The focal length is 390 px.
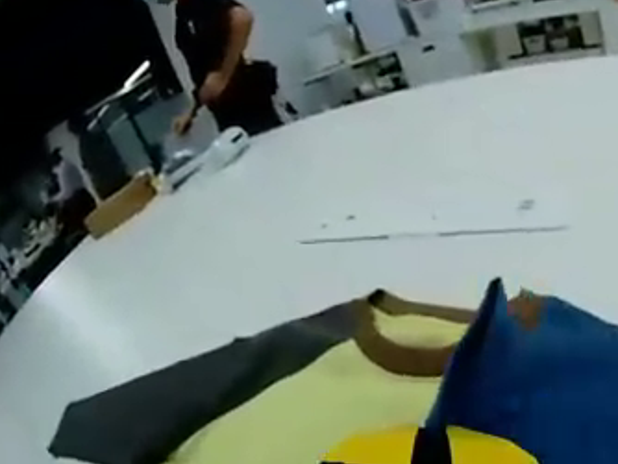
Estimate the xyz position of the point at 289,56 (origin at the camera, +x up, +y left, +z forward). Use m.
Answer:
(1.368, 0.219, 2.893)

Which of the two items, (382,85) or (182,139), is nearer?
(182,139)

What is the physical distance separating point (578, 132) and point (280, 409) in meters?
0.423

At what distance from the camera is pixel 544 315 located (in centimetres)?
19.9

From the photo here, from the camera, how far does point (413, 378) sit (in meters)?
0.223

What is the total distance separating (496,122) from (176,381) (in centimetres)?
51.2

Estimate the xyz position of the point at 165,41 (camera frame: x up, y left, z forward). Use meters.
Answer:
(1.761, 1.482, 3.281)

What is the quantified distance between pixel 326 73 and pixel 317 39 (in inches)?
10.21

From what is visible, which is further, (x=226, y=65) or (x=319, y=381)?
(x=226, y=65)

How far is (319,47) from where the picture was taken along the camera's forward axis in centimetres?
251.3

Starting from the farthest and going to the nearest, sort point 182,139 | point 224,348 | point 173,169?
point 182,139
point 173,169
point 224,348

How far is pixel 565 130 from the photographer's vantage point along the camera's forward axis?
0.380 meters

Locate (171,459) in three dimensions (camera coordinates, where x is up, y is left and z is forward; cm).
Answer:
(-17.9, 12.6, 27.1)

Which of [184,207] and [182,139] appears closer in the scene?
[184,207]

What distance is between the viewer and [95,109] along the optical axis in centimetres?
391.5

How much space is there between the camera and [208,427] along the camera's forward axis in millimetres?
280

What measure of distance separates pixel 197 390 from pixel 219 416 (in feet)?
0.157

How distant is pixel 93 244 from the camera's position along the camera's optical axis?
132.8 centimetres

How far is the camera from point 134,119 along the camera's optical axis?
4014mm

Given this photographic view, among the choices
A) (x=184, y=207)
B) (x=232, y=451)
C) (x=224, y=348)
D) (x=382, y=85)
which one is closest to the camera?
(x=232, y=451)

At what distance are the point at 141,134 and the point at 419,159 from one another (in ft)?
13.887

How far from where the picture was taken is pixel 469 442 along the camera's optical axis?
0.271 ft

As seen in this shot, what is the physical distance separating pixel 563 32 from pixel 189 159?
13.661ft
